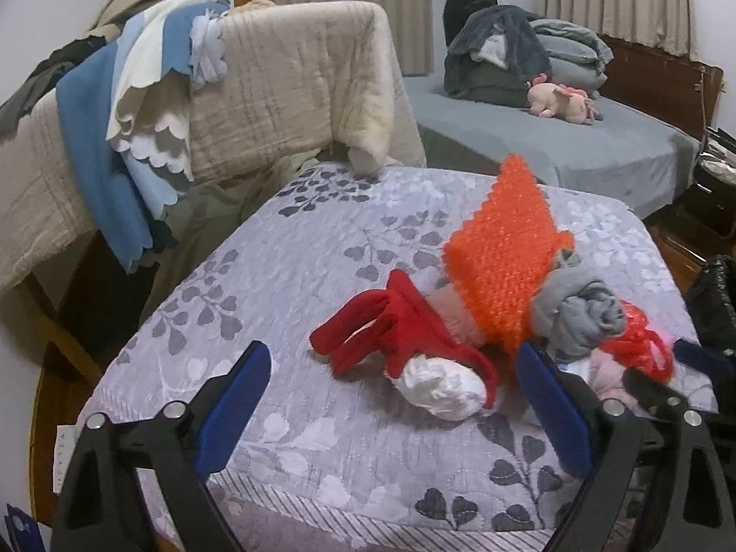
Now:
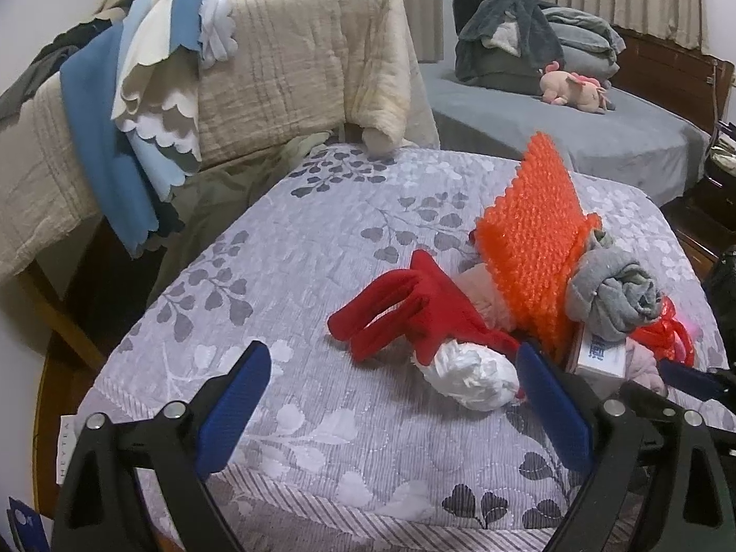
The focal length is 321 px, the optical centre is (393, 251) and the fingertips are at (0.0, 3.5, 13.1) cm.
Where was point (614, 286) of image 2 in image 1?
[575, 303]
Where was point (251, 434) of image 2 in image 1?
[241, 440]
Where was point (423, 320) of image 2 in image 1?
[393, 337]
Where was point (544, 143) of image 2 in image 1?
[517, 166]
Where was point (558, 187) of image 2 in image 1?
[529, 208]
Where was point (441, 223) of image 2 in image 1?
[421, 242]
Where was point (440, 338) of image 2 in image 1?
[409, 354]
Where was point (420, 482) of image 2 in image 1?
[395, 486]
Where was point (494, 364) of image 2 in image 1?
[459, 378]
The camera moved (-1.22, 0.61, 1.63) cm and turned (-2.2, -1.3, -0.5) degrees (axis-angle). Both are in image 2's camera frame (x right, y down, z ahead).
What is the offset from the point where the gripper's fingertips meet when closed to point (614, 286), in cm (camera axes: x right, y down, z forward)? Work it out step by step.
Match in image 1: (575, 303)
Lens distortion: too large to triangulate
Estimated depth ~ 14.1 cm
Right of the camera ~ 11.9 cm
Down from the camera ~ 1.8 cm
From the fingertips = (right, down, depth) - fingertips = (11.9, 1.8, 14.1) - (0.0, 3.5, 13.1) = (11.9, -1.7, 1.0) cm
Would the fingertips close on that exact spot? no
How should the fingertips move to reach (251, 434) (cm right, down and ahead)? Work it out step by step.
Match in image 1: (241, 440)
Lens distortion: too large to triangulate
Estimated depth ~ 16.7 cm
Right of the camera ~ -9.2 cm
Down from the camera ~ 11.8 cm
From the fingertips = (right, down, depth) - fingertips = (-9.2, 11.8, 16.7) - (0.0, 3.5, 13.1) = (-9.2, 8.3, 3.6) cm
Would the fingertips close on that exact spot? no
